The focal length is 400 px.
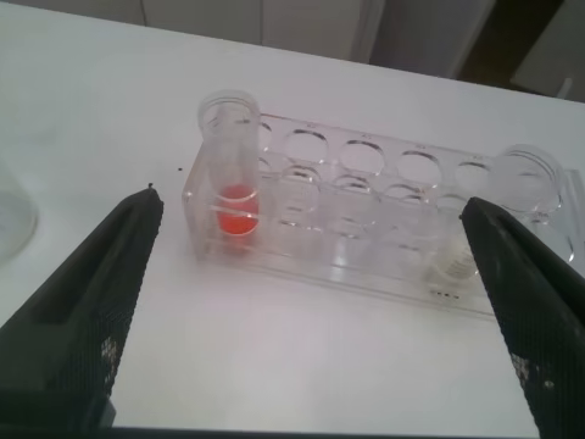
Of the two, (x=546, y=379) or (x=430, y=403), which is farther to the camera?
(x=430, y=403)

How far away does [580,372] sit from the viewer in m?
0.07

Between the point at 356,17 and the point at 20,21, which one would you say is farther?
the point at 356,17

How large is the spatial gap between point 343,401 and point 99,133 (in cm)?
28.3

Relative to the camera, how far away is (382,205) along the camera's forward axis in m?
0.24

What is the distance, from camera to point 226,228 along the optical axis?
25.4 centimetres

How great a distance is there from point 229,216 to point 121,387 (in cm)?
12.1

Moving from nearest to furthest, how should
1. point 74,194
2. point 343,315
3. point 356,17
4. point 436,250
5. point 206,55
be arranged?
point 436,250, point 343,315, point 74,194, point 206,55, point 356,17

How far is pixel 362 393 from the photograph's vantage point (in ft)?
0.79

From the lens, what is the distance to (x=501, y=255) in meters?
0.10

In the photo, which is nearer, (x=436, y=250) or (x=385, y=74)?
(x=436, y=250)

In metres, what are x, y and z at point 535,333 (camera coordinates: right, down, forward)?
(0.053, 0.025, 0.088)

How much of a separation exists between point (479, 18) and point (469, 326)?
940 millimetres

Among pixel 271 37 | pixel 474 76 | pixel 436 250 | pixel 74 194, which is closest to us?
pixel 436 250

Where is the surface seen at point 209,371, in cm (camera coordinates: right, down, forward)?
(-5.2, 9.3, 24.0)

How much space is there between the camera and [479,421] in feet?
0.79

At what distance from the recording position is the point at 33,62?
369 mm

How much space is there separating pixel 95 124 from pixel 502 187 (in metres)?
0.31

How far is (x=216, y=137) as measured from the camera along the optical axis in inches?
7.75

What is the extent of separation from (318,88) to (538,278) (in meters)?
0.32

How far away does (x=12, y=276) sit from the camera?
0.26 metres

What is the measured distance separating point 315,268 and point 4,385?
0.23 metres

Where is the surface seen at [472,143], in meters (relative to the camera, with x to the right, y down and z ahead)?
(0.162, -0.069, 0.362)
